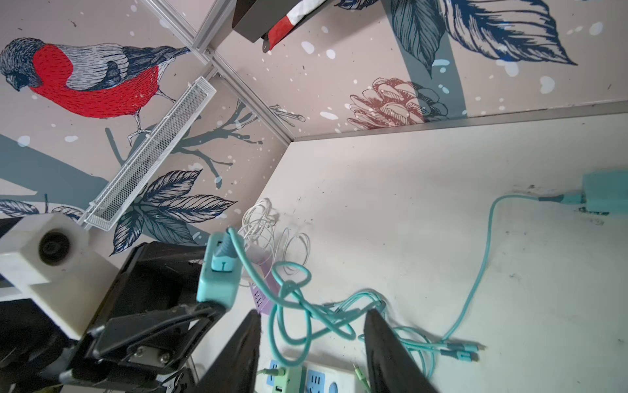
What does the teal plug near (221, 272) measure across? 2.6 centimeters.
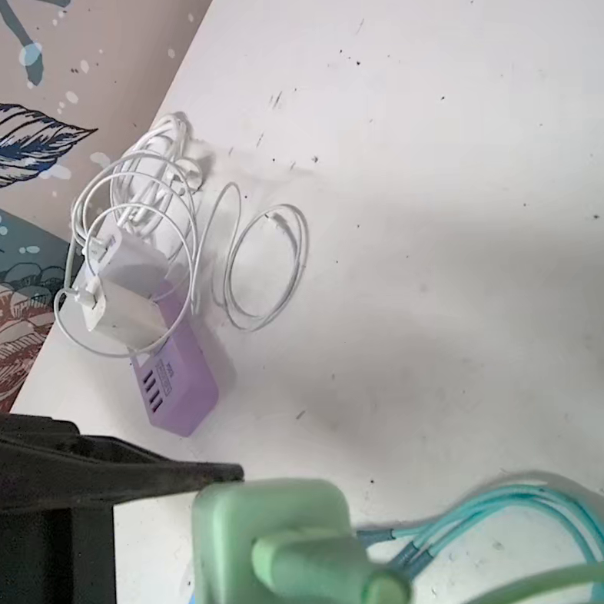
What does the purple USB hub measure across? 5.8 centimeters.
